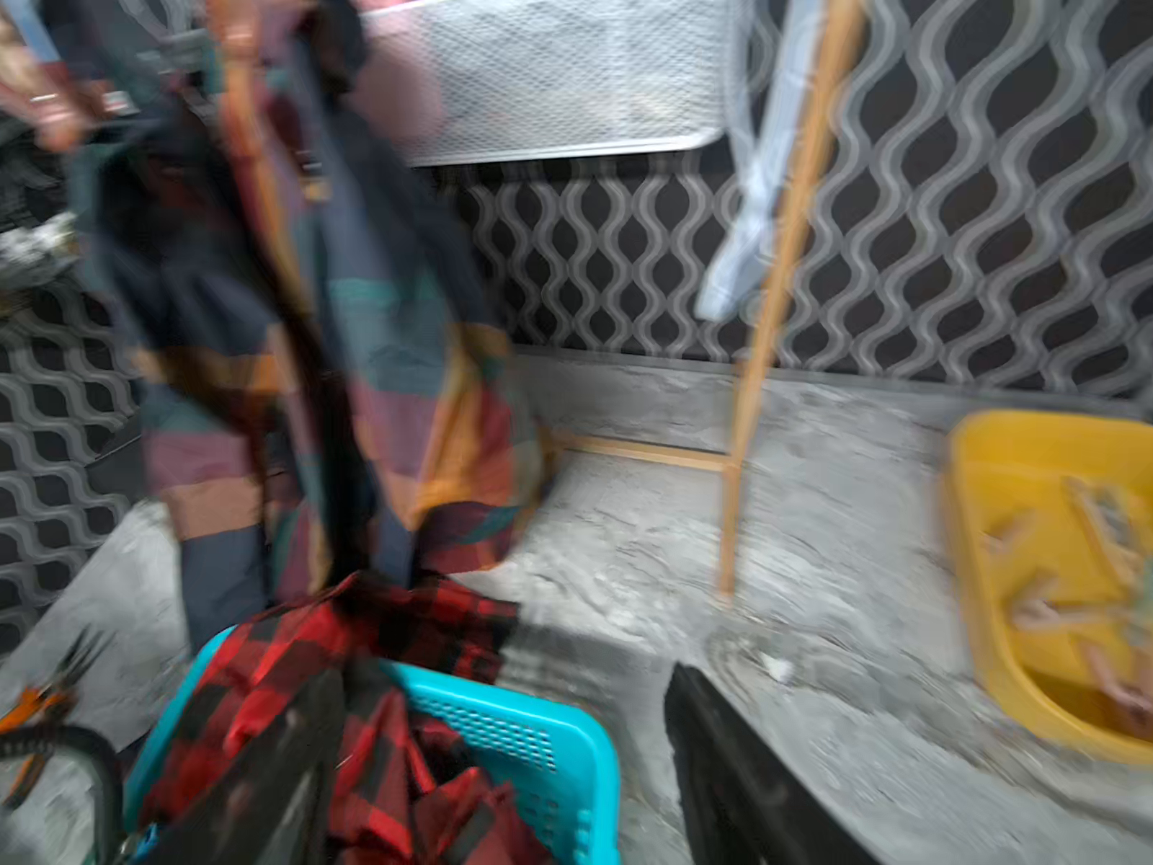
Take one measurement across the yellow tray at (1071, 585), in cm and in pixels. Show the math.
Actual span ≈ 25.1 cm
Edge pixels: (1080, 415), (1080, 751)
Span in the image = 751 − 415 = 336 px
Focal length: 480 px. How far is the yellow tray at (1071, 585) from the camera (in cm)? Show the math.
Depth = focal length × actual span ÷ span in the image = 480 × 25.1 ÷ 336 = 35.9 cm
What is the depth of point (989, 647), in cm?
34.7
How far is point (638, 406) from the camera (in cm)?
59.6
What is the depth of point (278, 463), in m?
0.434
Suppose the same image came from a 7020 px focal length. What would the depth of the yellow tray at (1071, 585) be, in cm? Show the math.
Depth = focal length × actual span ÷ span in the image = 7020 × 25.1 ÷ 336 = 524.4 cm
